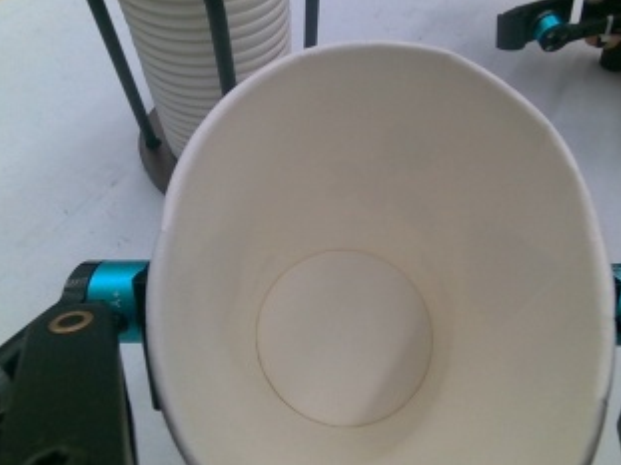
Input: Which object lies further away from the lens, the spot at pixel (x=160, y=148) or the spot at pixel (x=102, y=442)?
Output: spot at pixel (x=160, y=148)
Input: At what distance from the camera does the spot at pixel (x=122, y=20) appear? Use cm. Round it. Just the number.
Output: 34
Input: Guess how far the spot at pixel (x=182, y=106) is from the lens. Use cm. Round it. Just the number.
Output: 20
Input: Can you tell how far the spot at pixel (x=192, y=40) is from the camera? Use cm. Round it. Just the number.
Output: 17
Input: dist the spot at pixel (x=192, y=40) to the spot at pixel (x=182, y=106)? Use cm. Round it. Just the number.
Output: 4
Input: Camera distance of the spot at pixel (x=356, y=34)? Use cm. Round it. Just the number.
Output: 34
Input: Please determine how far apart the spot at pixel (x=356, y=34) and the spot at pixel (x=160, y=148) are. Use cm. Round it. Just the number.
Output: 18
